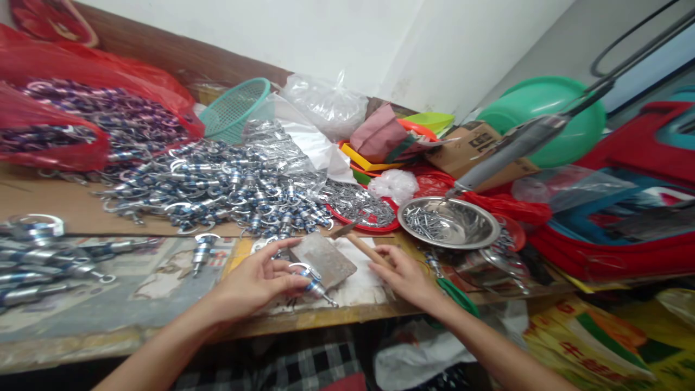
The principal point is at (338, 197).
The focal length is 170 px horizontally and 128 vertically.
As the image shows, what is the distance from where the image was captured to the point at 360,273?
310mm

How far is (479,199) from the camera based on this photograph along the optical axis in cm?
50.5

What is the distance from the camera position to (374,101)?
680 millimetres

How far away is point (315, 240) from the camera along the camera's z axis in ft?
0.944

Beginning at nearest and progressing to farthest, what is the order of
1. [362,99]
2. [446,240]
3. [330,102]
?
[446,240]
[330,102]
[362,99]

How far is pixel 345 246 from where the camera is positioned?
14.09 inches

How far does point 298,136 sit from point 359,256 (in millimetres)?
406

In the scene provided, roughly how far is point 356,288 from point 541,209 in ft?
1.801

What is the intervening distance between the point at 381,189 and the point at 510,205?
351 millimetres

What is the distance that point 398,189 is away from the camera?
528 millimetres

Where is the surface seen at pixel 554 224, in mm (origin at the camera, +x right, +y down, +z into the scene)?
(609, 102, 487)

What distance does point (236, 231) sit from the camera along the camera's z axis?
308 mm

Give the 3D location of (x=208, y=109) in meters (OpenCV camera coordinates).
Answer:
(-0.440, -0.398, 0.586)

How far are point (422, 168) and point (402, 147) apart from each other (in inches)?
7.48

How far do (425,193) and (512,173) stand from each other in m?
0.233

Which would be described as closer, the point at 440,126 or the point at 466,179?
the point at 466,179

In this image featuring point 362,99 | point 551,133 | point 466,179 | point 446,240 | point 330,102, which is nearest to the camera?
point 551,133

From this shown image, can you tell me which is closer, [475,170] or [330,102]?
[475,170]

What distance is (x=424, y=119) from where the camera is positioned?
2.151ft

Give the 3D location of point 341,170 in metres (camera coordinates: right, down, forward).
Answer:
(0.010, -0.098, 0.478)

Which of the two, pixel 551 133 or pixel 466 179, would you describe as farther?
pixel 466 179

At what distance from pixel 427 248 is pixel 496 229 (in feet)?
0.489

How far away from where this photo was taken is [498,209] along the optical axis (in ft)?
1.614
